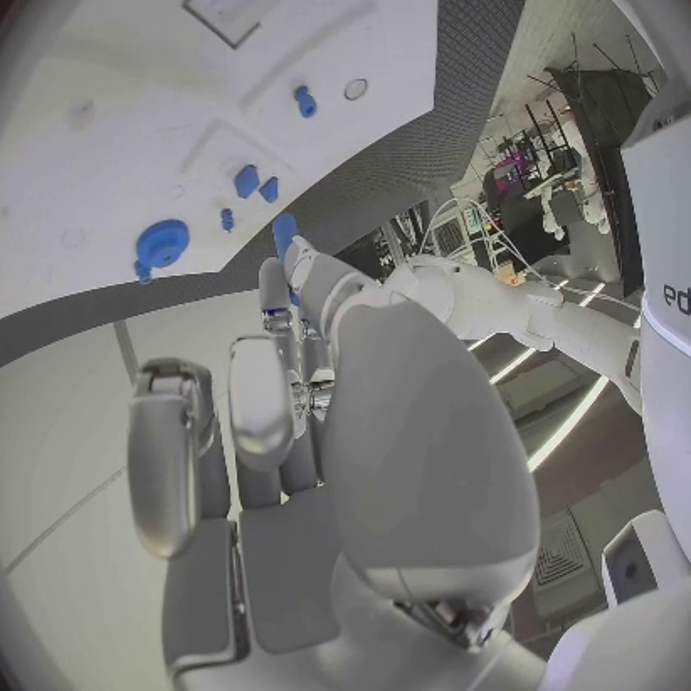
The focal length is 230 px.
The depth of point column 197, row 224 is 220 mm.
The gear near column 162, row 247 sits 189 mm from the camera.
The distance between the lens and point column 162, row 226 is 178 mm.
